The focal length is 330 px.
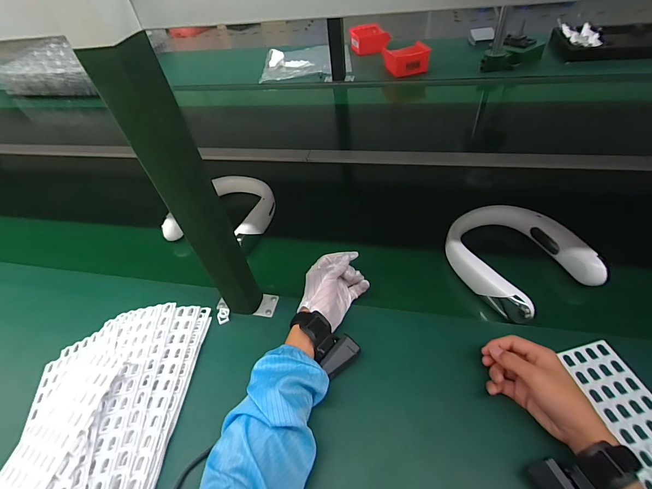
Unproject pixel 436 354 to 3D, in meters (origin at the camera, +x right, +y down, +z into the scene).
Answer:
(0.155, 0.155, 0.465)

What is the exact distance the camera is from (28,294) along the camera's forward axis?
0.644 metres

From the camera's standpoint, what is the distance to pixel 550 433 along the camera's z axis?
37.7 centimetres

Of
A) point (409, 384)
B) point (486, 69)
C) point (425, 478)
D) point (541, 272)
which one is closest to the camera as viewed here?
point (425, 478)

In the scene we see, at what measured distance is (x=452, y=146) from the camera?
1.340 metres

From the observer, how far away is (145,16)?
270 mm

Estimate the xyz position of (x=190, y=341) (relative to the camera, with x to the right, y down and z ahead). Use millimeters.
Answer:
(-206, 148, 503)

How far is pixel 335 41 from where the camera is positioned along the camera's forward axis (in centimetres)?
105.1

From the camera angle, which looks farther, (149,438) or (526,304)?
(526,304)

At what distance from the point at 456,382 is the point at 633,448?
0.631 feet

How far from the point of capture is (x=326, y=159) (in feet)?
2.812

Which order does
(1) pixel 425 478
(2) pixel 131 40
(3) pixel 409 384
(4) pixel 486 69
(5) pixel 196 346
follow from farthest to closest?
(4) pixel 486 69 > (5) pixel 196 346 > (3) pixel 409 384 > (1) pixel 425 478 > (2) pixel 131 40

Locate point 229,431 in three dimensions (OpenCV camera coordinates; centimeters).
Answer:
(-10.8, 20.9, 36.9)

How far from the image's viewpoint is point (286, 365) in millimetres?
413

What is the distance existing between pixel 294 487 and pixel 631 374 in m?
0.435

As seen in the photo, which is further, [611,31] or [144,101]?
[611,31]

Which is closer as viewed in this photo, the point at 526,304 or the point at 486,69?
the point at 526,304

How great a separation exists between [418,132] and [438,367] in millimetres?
1083

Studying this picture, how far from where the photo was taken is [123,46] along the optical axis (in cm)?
26.0

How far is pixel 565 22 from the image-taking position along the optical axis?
1.193 meters

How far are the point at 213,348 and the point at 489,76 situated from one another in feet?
3.869

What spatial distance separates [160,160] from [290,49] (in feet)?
4.061

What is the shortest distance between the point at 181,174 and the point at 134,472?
13.92 inches
